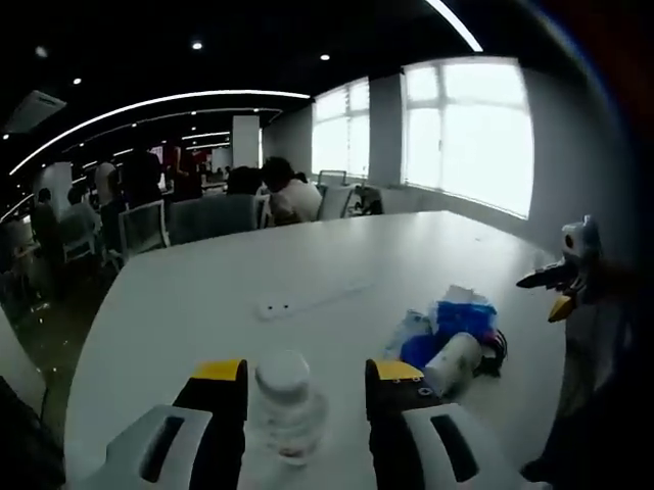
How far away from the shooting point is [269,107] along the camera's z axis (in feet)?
13.56

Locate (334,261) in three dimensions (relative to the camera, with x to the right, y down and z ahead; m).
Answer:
(0.039, 0.011, 0.609)

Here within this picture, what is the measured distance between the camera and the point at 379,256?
631mm

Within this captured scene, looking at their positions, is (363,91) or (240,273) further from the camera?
(363,91)

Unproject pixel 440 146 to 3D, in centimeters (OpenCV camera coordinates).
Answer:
(138.5, -128.1, 198.1)

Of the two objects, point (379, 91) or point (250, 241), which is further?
point (379, 91)

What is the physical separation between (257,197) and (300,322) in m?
0.81

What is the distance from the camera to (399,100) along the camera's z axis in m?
2.14

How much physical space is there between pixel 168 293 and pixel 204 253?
244mm

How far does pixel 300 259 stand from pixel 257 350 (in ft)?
1.10

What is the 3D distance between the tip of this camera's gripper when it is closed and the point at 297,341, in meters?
0.25

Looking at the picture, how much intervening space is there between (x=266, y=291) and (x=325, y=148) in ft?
12.92

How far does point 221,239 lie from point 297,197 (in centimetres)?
67.8

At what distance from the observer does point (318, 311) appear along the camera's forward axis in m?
0.42

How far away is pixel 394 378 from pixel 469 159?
2.50 meters

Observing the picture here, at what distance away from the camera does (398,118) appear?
2.27m

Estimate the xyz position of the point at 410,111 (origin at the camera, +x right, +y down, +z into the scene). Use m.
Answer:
(1.153, -1.876, 2.155)

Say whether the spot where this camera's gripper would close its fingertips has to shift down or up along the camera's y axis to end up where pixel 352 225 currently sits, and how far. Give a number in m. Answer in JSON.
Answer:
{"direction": "up", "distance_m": 0.187}

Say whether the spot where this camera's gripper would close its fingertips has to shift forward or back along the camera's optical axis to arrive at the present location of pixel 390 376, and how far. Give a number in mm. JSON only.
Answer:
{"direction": "back", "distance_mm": 38}

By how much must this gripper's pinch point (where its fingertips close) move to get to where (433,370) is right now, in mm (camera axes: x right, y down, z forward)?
(150, 96, 103)

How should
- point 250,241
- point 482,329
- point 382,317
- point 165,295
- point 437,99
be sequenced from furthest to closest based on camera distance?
point 437,99 > point 250,241 > point 165,295 > point 382,317 > point 482,329

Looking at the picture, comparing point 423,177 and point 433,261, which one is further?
point 423,177

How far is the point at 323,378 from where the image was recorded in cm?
28.3

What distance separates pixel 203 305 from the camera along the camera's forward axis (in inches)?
17.14

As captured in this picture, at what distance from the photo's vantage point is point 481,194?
171.6 centimetres

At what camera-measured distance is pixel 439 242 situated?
71.9 centimetres

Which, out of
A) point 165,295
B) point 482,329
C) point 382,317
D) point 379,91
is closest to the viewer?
point 482,329
